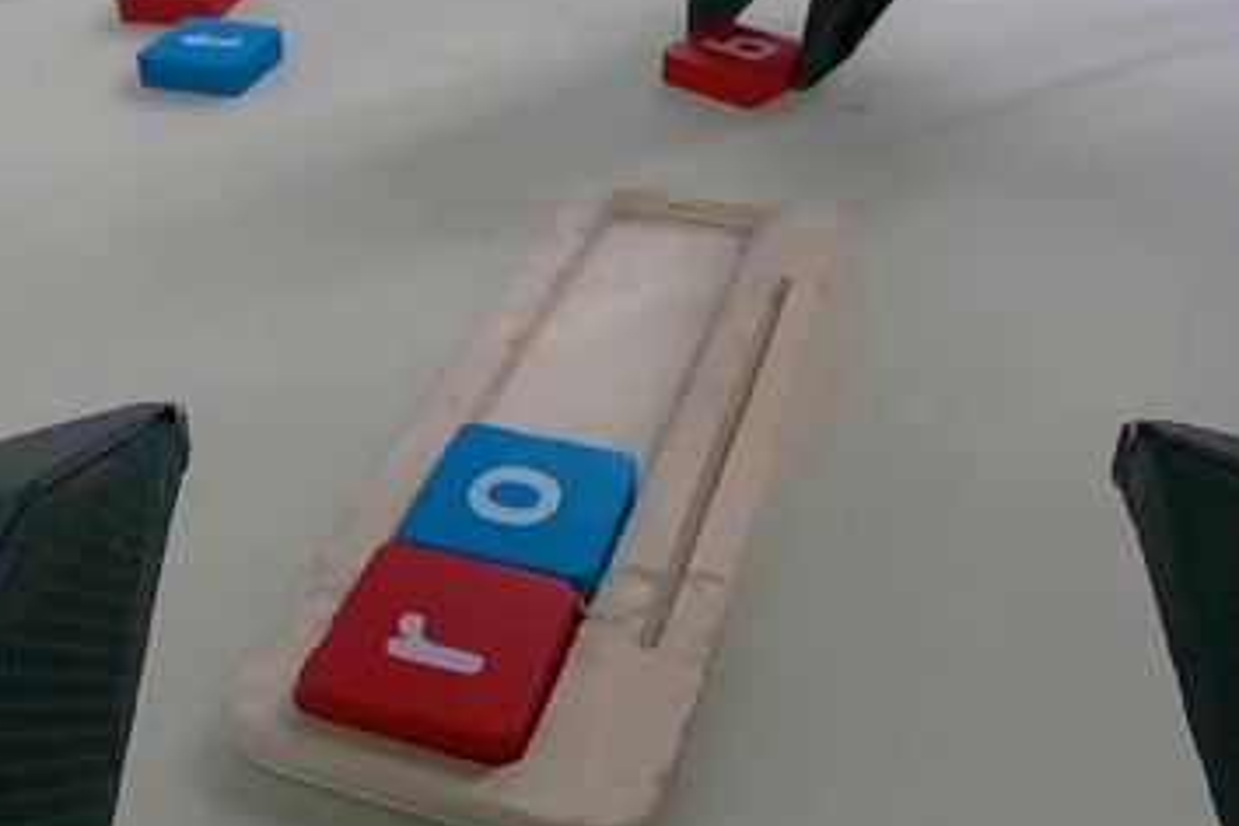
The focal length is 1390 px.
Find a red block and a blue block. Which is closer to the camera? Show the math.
Red block: pixel (442, 649), depth ≈ 18.3 cm
Blue block: pixel (512, 498), depth ≈ 21.1 cm
Depths: 18.3 < 21.1
Closer: red block
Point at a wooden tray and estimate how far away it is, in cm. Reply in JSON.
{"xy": [652, 323], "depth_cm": 26.6}
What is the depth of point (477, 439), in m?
0.22
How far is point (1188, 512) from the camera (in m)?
0.09
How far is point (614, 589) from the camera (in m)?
0.20
